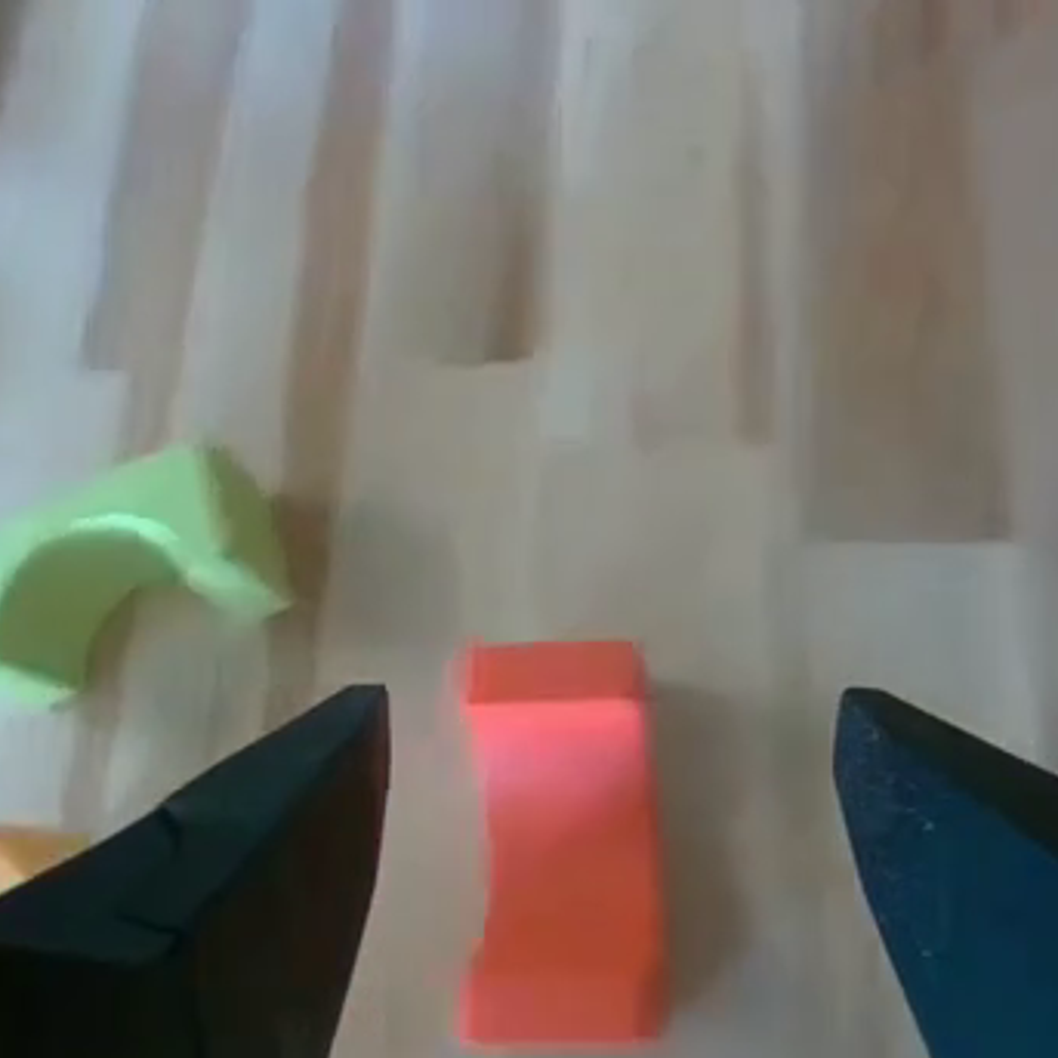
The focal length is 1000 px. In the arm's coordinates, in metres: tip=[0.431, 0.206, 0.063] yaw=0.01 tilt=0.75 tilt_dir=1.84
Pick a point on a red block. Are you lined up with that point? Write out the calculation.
Red block: at (559, 840)
Where the gripper would land if lowered straight down: (697, 820)
Error right in the picture ≈ -0.021 m
Error up in the picture ≈ -0.004 m
Picture right, in the arm's axes = (cos(yaw), sin(yaw)) = (cos(0.01), sin(0.01)) = (1.000, 0.010)
Picture up, in the arm's axes = (-sin(yaw), cos(yaw)) = (-0.010, 1.000)
Move = error right · picture right + error up · picture up = -0.021 · (1.000, 0.010) + (-0.004) · (-0.010, 1.000) = (-0.021, -0.004) m
Target = tip + move = (0.431, 0.206) + (-0.021, -0.004) = (0.410, 0.202) m
Length of the move = √((-0.021)² + (-0.004)²) = 0.021 m
Lined up (within 0.02 m)? 0.021 ≥ 0.02, so no
